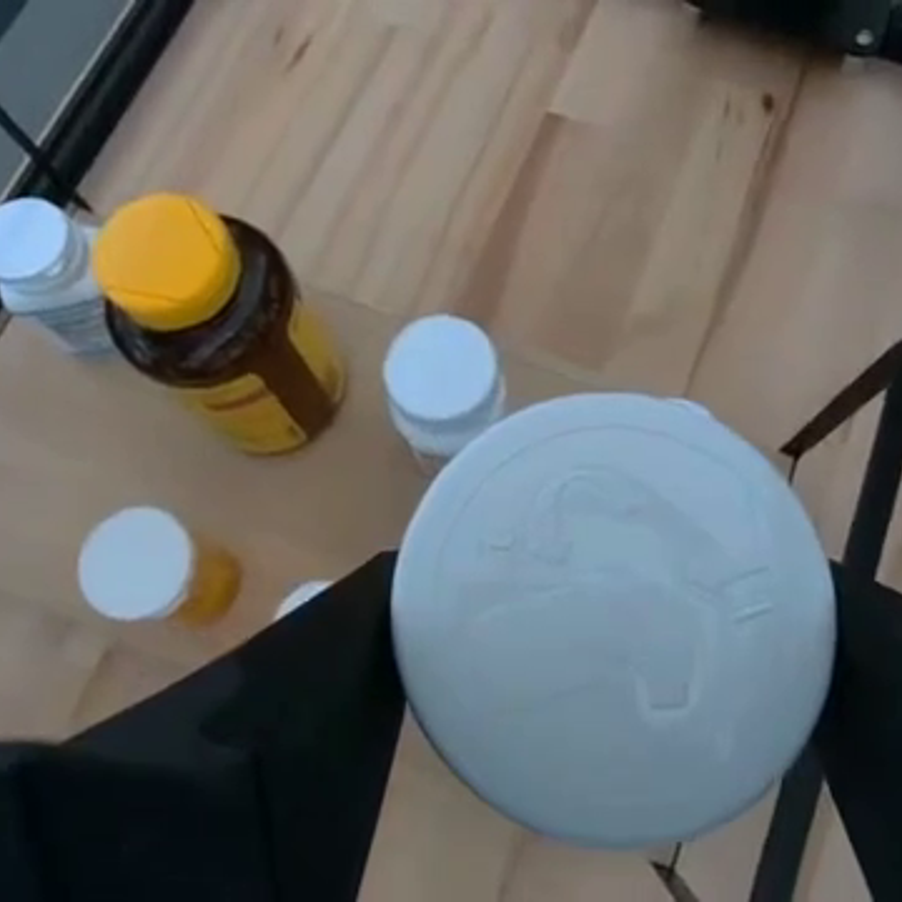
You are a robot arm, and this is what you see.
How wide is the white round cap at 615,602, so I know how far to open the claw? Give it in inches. 1.9 inches
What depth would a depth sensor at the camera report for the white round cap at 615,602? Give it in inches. 3.4 inches
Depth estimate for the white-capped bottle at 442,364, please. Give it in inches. 12.2 inches
